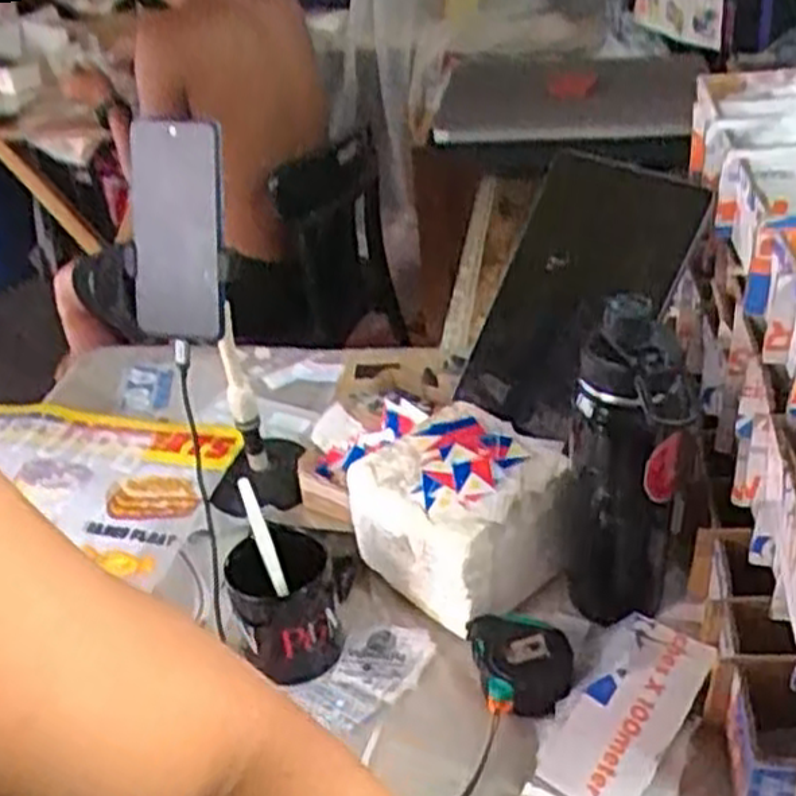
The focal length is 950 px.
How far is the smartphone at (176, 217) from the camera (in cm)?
73.7
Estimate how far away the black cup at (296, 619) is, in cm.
75.2
